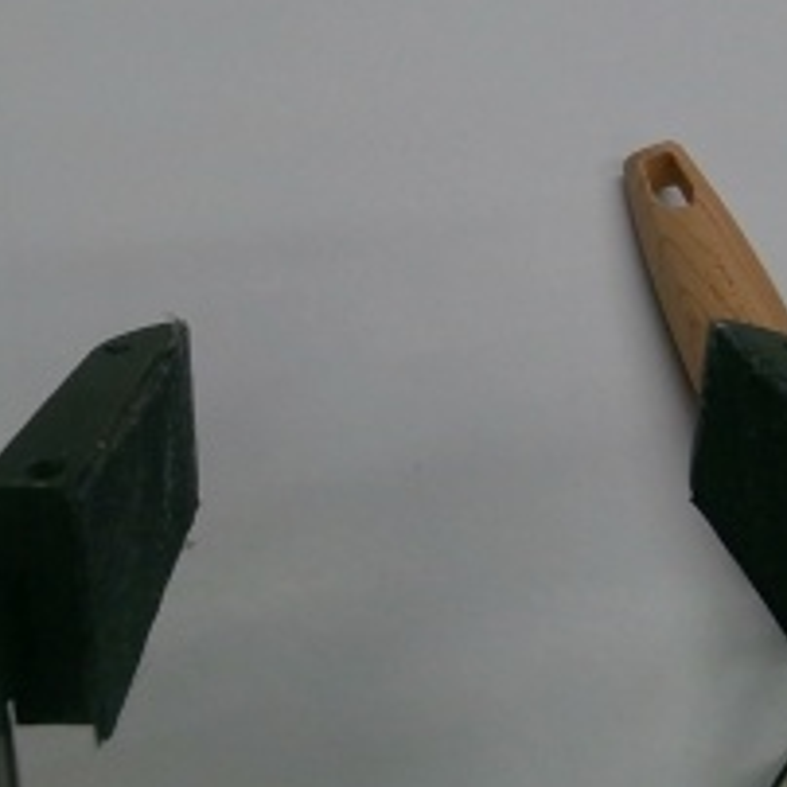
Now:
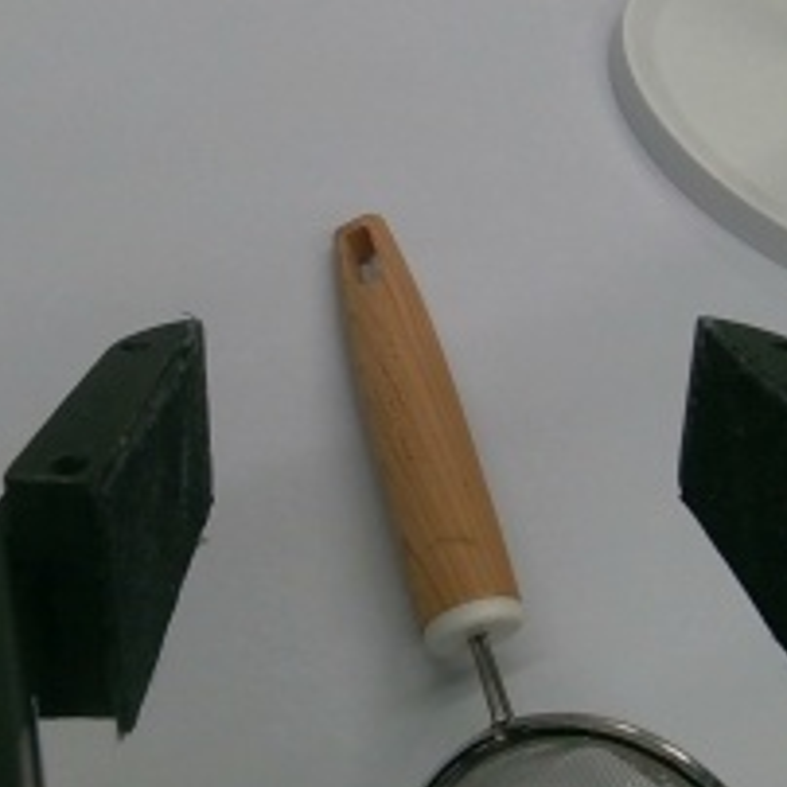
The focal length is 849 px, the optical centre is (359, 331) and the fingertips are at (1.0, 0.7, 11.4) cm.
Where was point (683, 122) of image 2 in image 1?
out of view
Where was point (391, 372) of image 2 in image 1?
[725, 295]
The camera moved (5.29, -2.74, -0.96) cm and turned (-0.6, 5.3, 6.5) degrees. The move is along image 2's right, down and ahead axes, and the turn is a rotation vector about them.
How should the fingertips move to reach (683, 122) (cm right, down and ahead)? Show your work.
Same point in image 1: out of view, so can't triangulate
Depth ≈ 29.0 cm
Right of the camera = (x - centre x) * depth / focal length = (683 - 359) * 29.0 / 849 = 11.1 cm
Down from the camera = (y - centre y) * depth / focal length = (122 - 331) * 29.0 / 849 = -7.1 cm
From the fingertips = (right, down, depth) - fingertips = (11.1, -7.1, 29.0) - (1.0, 0.7, 11.4) = (10.1, -7.8, 17.6) cm
If I closed now, would that point be between the fingertips? no
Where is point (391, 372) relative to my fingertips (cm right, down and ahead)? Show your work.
Same point in image 1: (725, 295)
Lens distortion: small
Corrected for the turn = (725, 295) rotated by (0.6, -5.3, -6.5) degrees = (629, 252)
Disparity in x = 629 - 391 = 238 px
Pixels from centre = 629 - 359 = 270 px
Depth = (focal length * move right - pixels from centre * move ahead) / disparity = (849 * 5.29 - 270 * (-0.96)) / 238 = (4491.21 - (-259.2)) / 238 = 4750.41 / 238 = 20.0 cm
Right of the camera = (x - centre x) * depth / focal length = (391 - 359) * 20.0 / 849 = 0.8 cm
Down from the camera = (y - centre y) * depth / focal length = (372 - 331) * 20.0 / 849 = 1.0 cm
From the fingertips = (right, down, depth) - fingertips = (0.8, 1.0, 20.0) - (1.0, 0.7, 11.4) = (-0.2, 0.3, 8.6) cm
If I closed now, would that point be between the fingertips? no
